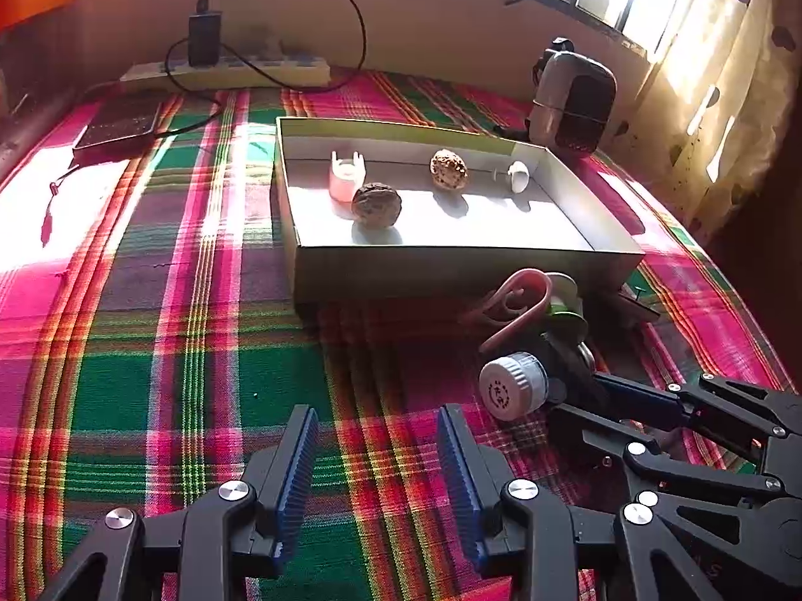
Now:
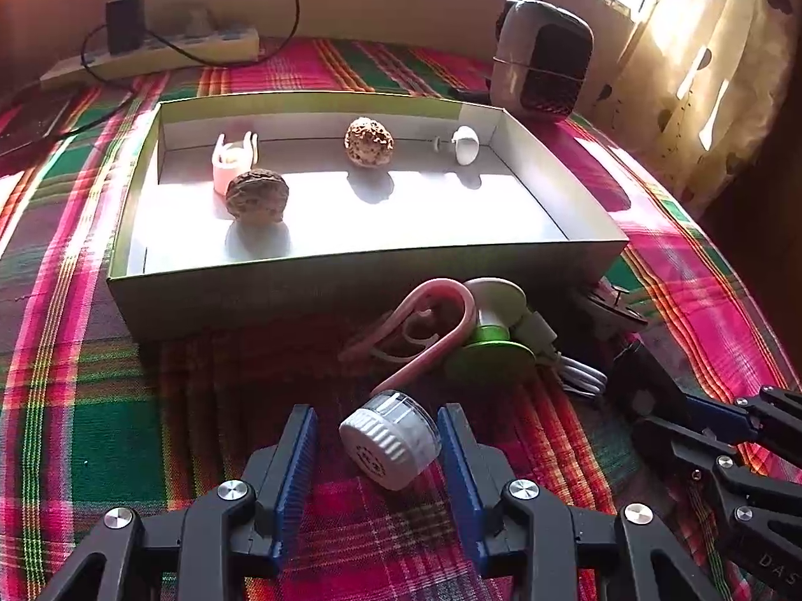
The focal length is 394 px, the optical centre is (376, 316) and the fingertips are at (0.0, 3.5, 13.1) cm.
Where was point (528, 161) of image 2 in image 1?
[566, 192]
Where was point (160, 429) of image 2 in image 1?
[324, 370]
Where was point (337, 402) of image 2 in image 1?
[459, 355]
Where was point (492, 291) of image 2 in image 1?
[558, 282]
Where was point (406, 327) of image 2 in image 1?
[506, 301]
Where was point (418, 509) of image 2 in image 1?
[521, 433]
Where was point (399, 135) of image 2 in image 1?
[470, 166]
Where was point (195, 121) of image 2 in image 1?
[307, 137]
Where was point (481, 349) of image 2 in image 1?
[558, 319]
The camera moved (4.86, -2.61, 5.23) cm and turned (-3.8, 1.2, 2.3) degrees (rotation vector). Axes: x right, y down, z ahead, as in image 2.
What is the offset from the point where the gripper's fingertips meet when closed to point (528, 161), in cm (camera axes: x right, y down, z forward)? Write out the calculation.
In image 1: (566, 192)
Lens distortion: too large to triangulate
Depth ≈ 24.7 cm
Right of the camera ≈ 10.7 cm
Down from the camera ≈ -10.9 cm
From the fingertips = (right, down, depth) - fingertips = (10.7, -10.9, 24.7) - (0.0, 3.5, 13.1) = (10.7, -14.4, 11.6) cm
Would closing now pinch that exact spot? no
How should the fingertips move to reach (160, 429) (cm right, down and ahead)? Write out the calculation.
In image 1: (324, 370)
Lens distortion: too large to triangulate
Depth ≈ 11.6 cm
Right of the camera ≈ -7.4 cm
Down from the camera ≈ 3.9 cm
From the fingertips = (right, down, depth) - fingertips = (-7.4, 3.9, 11.6) - (0.0, 3.5, 13.1) = (-7.4, 0.4, -1.5) cm
Would closing now pinch that exact spot? no
